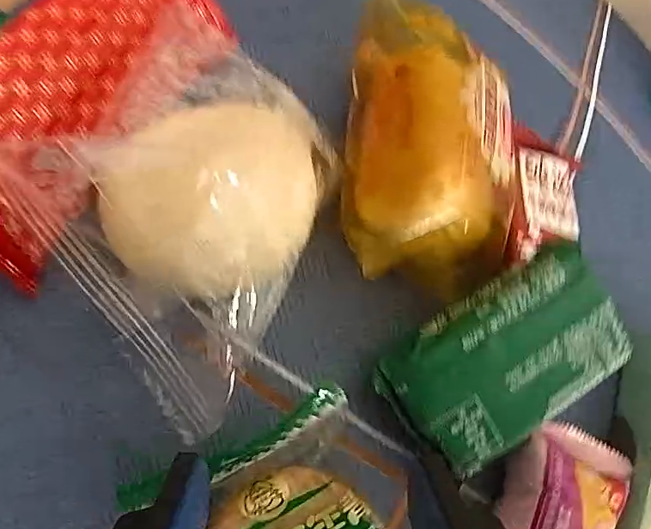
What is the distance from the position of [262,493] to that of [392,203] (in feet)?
0.279

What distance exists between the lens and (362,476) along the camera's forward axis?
6.00 inches

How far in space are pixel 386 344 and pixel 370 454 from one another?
3.6 cm

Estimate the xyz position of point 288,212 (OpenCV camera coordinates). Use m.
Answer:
(-0.008, -0.012, 0.116)

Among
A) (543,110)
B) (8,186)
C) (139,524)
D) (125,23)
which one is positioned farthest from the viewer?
(543,110)

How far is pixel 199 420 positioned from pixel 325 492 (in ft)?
0.128

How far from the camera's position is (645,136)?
0.289 m

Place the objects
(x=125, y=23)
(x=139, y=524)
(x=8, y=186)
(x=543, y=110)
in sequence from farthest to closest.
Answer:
(x=543, y=110) → (x=125, y=23) → (x=8, y=186) → (x=139, y=524)

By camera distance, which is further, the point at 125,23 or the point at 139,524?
the point at 125,23

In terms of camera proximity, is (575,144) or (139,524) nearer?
(139,524)

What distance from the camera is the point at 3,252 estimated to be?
0.117m

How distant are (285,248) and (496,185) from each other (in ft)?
0.240

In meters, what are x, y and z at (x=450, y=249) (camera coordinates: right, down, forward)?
(0.037, -0.005, 0.155)

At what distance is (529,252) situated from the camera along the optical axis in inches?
6.93

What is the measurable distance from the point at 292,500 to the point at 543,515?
0.264ft

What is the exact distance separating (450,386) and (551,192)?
97 mm

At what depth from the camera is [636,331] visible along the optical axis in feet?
0.738

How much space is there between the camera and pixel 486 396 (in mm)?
143

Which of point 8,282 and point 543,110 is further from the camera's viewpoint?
point 543,110

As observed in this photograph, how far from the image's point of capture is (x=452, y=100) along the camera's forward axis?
0.486 feet

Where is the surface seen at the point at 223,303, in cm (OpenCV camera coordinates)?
(-2.2, 0.8, 11.1)

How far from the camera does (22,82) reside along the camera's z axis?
0.118 m

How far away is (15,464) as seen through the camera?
0.114 meters
